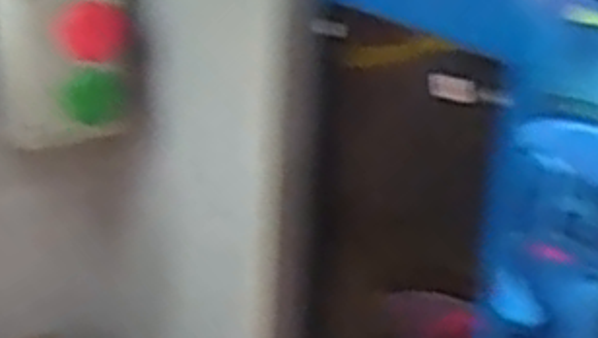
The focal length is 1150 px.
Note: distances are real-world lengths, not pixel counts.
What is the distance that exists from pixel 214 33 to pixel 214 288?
0.227 m

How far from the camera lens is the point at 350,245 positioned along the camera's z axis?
103.0 cm

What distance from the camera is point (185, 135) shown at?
0.806 meters

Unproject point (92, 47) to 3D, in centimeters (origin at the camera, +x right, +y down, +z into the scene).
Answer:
(-13.5, -7.9, 74.7)

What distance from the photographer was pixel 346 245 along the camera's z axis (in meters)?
1.028

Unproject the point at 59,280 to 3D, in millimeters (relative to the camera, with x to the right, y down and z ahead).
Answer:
(-183, 85, 864)

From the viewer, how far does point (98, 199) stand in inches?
32.59

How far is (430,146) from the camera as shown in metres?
0.980

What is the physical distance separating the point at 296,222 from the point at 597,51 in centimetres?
43.0

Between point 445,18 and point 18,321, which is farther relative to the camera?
point 18,321

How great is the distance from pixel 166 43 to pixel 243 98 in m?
0.076

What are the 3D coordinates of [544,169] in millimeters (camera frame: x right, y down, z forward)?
(198, 1, 951)

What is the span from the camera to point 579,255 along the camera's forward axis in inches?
40.46

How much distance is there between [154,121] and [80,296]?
16.9cm

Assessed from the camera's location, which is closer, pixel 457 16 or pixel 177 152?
pixel 457 16

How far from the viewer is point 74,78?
0.753 m

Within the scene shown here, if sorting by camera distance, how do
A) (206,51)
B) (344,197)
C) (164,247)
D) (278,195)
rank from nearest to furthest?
(278,195), (206,51), (164,247), (344,197)

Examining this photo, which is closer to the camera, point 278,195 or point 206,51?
point 278,195

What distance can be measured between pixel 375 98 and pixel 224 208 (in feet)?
0.539

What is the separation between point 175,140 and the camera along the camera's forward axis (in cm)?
80.9

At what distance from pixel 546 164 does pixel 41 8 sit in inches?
17.09

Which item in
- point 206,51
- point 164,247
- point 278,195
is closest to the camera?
point 278,195

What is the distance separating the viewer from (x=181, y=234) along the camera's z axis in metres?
0.863
